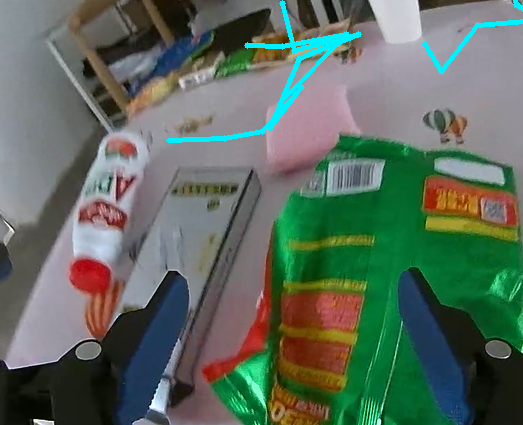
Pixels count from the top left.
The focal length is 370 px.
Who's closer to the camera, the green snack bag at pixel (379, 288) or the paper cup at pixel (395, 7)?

The green snack bag.

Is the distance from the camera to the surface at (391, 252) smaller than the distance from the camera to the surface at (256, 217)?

Yep.

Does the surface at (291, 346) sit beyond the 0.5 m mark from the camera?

Nope.

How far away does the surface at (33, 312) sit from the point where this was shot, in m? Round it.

0.35 m.

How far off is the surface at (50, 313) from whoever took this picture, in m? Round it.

0.34 m.

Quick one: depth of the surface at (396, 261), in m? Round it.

0.19 m.

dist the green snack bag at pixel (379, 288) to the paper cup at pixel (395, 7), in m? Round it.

0.36 m.

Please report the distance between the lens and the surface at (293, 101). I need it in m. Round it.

0.36 m.

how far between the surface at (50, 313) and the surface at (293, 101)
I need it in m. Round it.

0.34 m.

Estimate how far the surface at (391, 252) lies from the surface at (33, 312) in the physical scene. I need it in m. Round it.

0.38 m.

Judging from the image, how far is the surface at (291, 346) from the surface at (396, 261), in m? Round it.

0.07 m.

